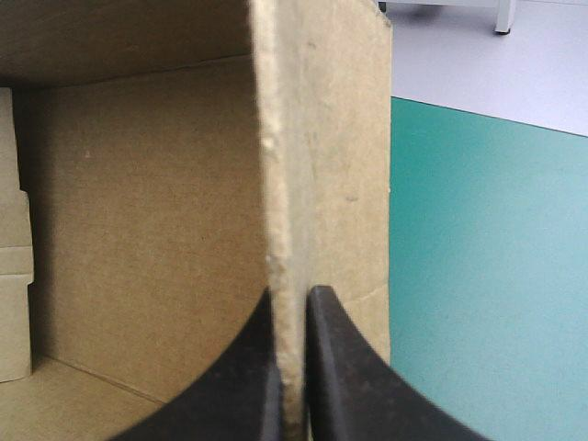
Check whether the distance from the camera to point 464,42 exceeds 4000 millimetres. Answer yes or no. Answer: No
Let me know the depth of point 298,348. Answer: 92 millimetres
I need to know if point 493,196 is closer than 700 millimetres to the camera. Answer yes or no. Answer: Yes
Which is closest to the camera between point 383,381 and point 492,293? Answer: Point 383,381
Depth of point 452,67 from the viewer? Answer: 1825 millimetres
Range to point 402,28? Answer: 2082 millimetres
